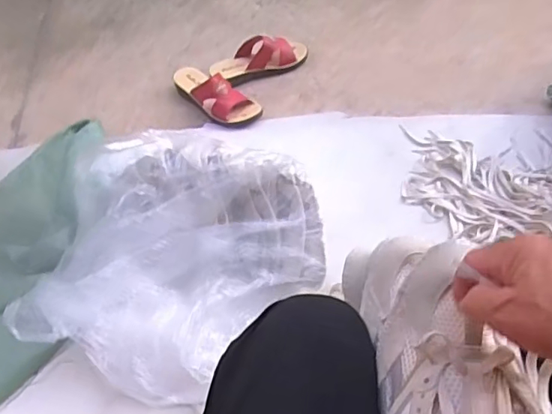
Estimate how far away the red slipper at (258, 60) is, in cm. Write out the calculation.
Edge pixels: (208, 71), (306, 46)
Physical size parallel to the image plane ≈ 22.7 cm
Size in the image = sqrt((306 - 208)^2 + (71 - 46)^2) = 101 px
Focal length ≈ 540 px
Depth = focal length * physical size / size in the image = 540 * 22.7 / 101 = 121.4 cm
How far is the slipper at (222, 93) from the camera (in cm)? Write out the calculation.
Edge pixels: (179, 69), (249, 122)
Physical size parallel to the image plane ≈ 19.0 cm
Size in the image = sqrt((249 - 179)^2 + (122 - 69)^2) = 88 px
Depth = focal length * physical size / size in the image = 540 * 19.0 / 88 = 116.6 cm
